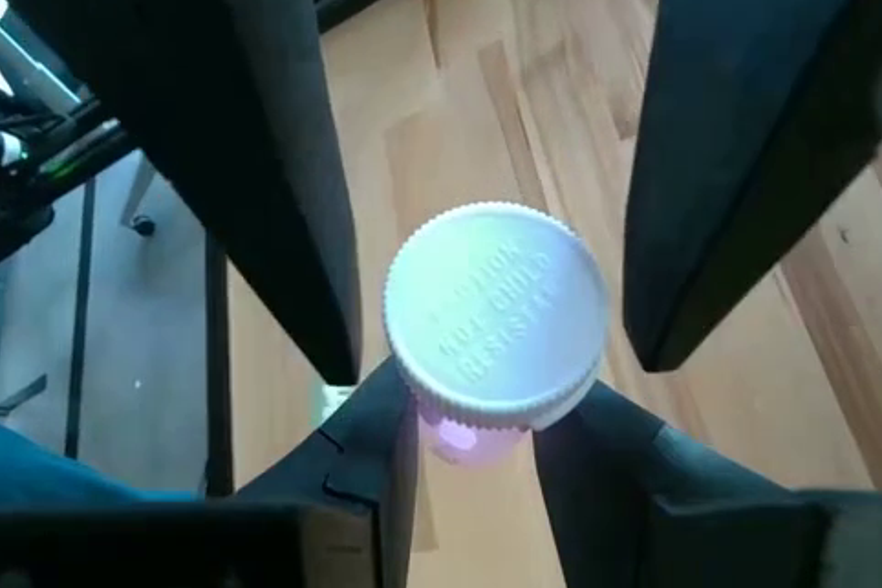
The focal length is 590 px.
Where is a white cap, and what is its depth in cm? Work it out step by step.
Location: (496, 304)
Endpoints: (495, 204), (495, 427)
Apparent size = 427 − 204 = 223 px
Physical size ≈ 2.6 cm
Depth = focal length × physical size ÷ apparent size = 590 × 2.6 ÷ 223 = 6.9 cm
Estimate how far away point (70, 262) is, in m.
2.078
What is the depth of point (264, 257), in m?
0.061
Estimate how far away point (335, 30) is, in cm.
42.8
